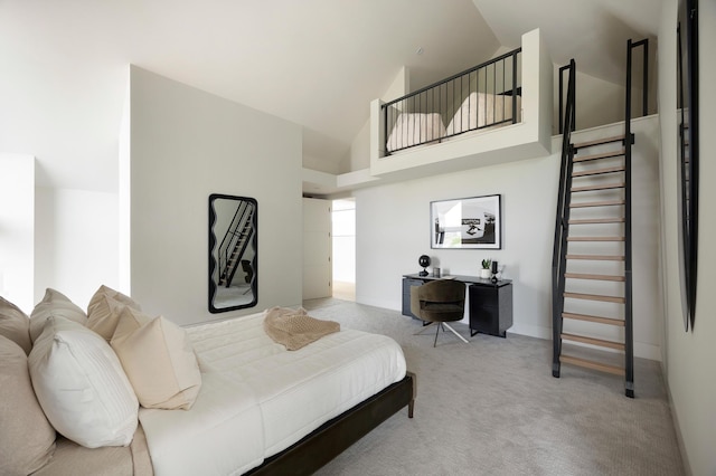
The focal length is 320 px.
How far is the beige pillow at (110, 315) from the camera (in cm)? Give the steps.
Edge pixels: (125, 294), (90, 329)
Real size: about 25.4 cm
Size in the image = sqrt((125 - 90)^2 + (329 - 294)^2) = 49 px
Depth = focal length * real size / size in the image = 320 * 25.4 / 49 = 165.9 cm
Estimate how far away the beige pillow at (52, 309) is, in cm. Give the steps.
Edge pixels: (29, 332), (85, 313)
Real size: about 30.6 cm
Size in the image = sqrt((85 - 29)^2 + (332 - 313)^2) = 59 px
Depth = focal length * real size / size in the image = 320 * 30.6 / 59 = 166.0 cm
